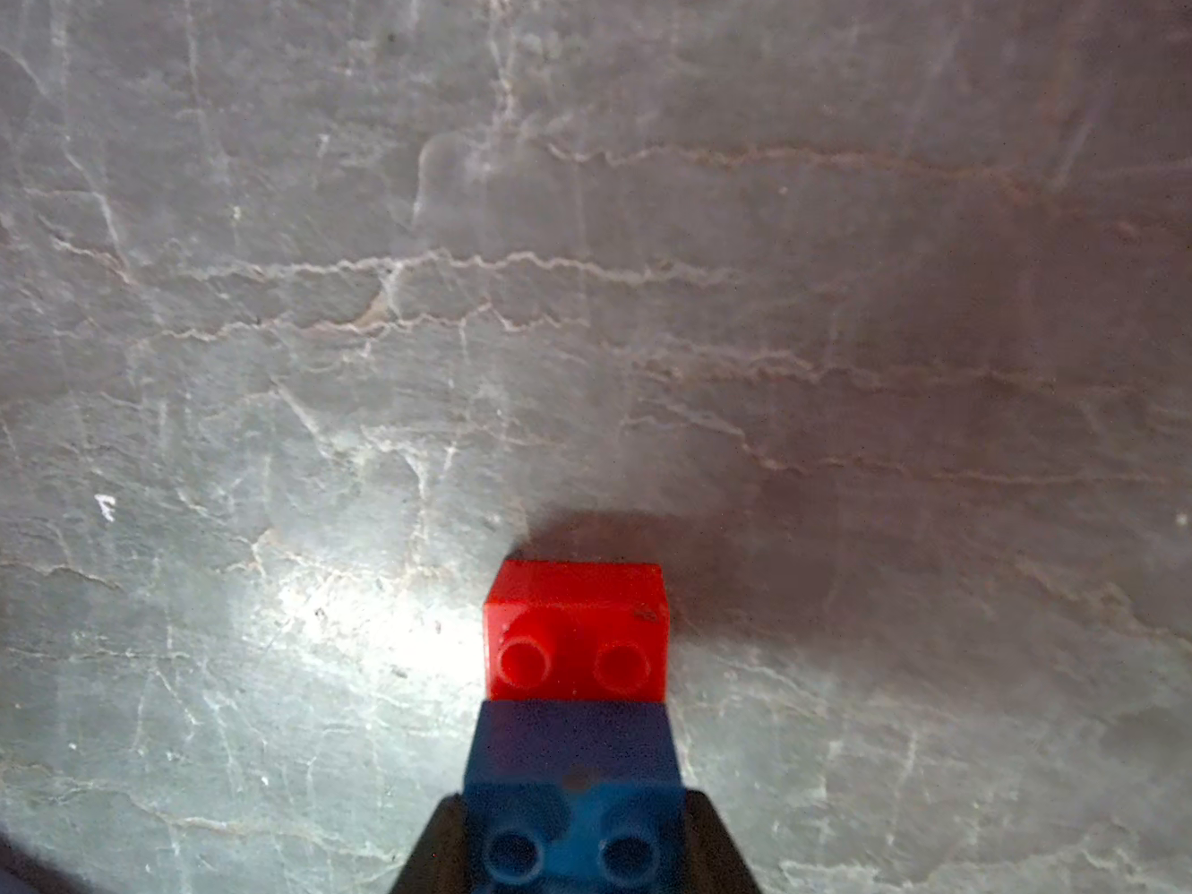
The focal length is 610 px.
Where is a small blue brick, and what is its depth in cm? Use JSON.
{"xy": [572, 784], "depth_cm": 8.6}
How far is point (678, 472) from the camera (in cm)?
11.4
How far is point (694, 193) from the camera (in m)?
0.10
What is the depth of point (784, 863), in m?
0.13
